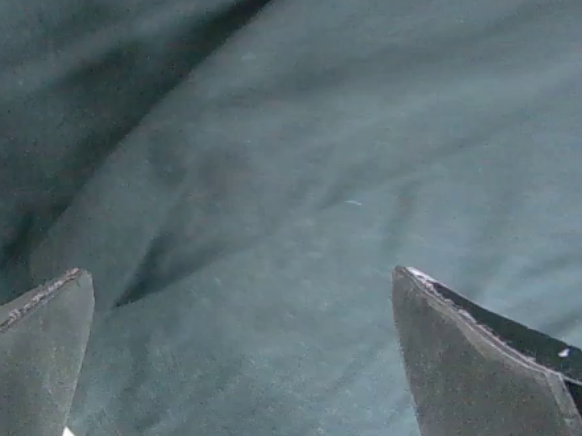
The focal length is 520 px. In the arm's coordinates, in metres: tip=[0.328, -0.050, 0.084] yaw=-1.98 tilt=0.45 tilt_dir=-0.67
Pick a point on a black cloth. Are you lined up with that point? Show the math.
Black cloth: at (234, 107)
Spot straight below the gripper: (222, 198)
Offset right in the image: about 0.005 m
Offset up in the image: about 0.036 m
Image right, in the arm's axes = (cos(yaw), sin(yaw)) = (cos(-1.98), sin(-1.98)) = (-0.398, -0.917)
Image up, in the arm's axes = (-sin(yaw), cos(yaw)) = (0.917, -0.398)
Move = offset right * image right + offset up * image up = 0.005 * (-0.398, -0.917) + 0.036 * (0.917, -0.398) = (0.031, -0.019) m
New position = tip + move = (0.328, -0.050) + (0.031, -0.019) = (0.359, -0.069) m
Distance to move = sqrt(0.031^2 + (-0.019)^2) = 0.036 m
Lined up (within 0.02 m)? 0.036 >= 0.02, so no
